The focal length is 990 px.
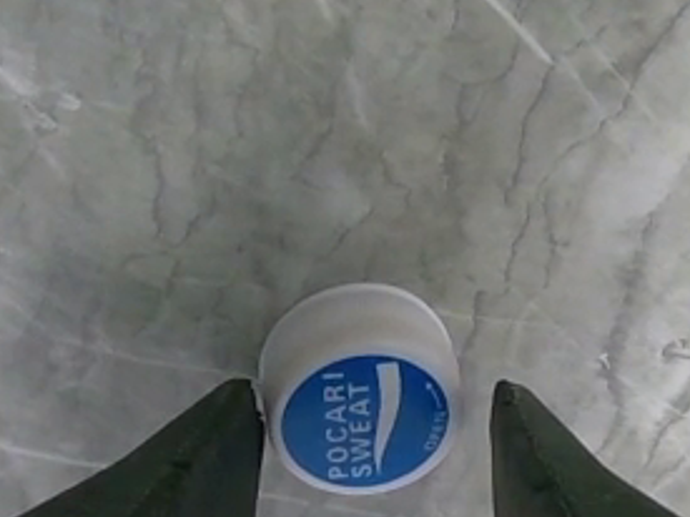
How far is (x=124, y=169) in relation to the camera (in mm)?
137

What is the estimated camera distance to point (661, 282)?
0.509 feet

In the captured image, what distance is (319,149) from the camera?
0.139 metres

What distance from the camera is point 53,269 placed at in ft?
0.472

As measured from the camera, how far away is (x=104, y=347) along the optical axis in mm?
151

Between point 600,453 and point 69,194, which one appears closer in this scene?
point 69,194

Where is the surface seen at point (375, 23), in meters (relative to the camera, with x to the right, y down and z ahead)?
(0.004, -0.031, 0.131)

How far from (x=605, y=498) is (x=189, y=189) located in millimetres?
73

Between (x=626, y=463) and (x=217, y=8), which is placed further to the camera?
(x=626, y=463)

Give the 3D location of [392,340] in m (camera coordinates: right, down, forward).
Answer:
(0.007, 0.012, 0.139)

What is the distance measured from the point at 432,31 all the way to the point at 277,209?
33 millimetres

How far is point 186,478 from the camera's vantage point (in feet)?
0.341

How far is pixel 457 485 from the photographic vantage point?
0.566ft

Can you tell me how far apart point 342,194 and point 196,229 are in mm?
21

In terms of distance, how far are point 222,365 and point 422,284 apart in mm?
34

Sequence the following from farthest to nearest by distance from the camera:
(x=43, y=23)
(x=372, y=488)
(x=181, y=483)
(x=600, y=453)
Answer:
(x=600, y=453) → (x=372, y=488) → (x=43, y=23) → (x=181, y=483)

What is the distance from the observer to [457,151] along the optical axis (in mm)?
141

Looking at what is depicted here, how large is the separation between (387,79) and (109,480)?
64 millimetres

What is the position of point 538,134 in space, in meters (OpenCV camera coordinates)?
(0.028, -0.018, 0.141)

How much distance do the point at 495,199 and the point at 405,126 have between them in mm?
18

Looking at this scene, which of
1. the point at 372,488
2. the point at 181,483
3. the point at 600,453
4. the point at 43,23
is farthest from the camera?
the point at 600,453

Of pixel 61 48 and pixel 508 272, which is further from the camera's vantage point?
pixel 508 272

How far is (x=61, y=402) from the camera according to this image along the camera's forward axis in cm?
15.5
